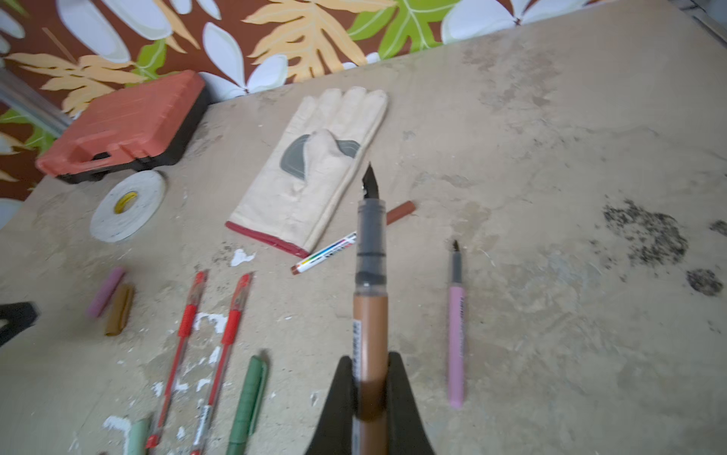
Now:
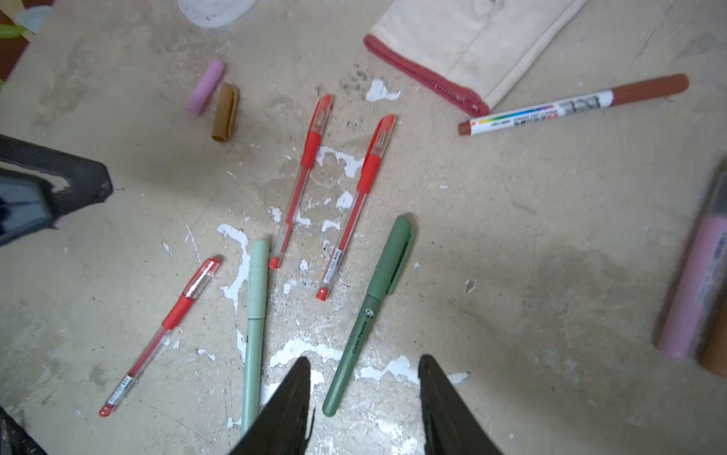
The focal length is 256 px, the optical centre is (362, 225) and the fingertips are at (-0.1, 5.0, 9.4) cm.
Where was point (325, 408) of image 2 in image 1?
out of view
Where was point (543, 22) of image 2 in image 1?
[330, 189]
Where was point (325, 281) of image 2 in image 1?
[195, 442]
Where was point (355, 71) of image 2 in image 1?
[223, 246]
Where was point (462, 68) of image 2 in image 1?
[287, 230]
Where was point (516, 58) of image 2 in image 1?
[318, 215]
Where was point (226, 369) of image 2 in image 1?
out of view
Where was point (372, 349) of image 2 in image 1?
out of view
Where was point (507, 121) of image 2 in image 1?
[320, 257]
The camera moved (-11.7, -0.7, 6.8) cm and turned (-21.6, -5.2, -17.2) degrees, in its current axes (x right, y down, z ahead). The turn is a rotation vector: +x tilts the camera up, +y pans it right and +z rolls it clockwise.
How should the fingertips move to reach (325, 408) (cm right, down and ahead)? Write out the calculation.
Match in image 1: out of view, so can't triangulate
Depth by eye: about 17.0 cm
Right of the camera: about -2.5 cm
Down from the camera: about 11.4 cm
From the fingertips = (right, down, depth) - fingertips = (-2.5, 11.4, 17.0) - (-0.1, 5.0, 9.4) = (-2.4, 6.4, 7.6) cm
Between the fingers? no
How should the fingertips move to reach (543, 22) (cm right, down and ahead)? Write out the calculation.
Match in image 1: (330, 189)
Lens distortion: small
With the camera's turn undone = (330, 189) rotated by (21.6, 5.2, 17.2) degrees = (380, 76)
Disparity in x = 380 - 543 = -163 px
Pixels from centre = 380 - 362 = 18 px
Depth = (focal length * move right - pixels from centre * move ahead) / disparity = (256 * (-11.7) - 18 * 6.8) / (-163) = (-2995.2 - 122.4) / (-163) = -3117.6 / (-163) = 19.1 cm
Right of the camera: about 13.5 cm
Down from the camera: about -14.2 cm
From the fingertips = (right, down, depth) - fingertips = (13.5, -14.2, 19.1) - (-0.1, 5.0, 9.4) = (13.6, -19.2, 9.7) cm
Between the fingers? no
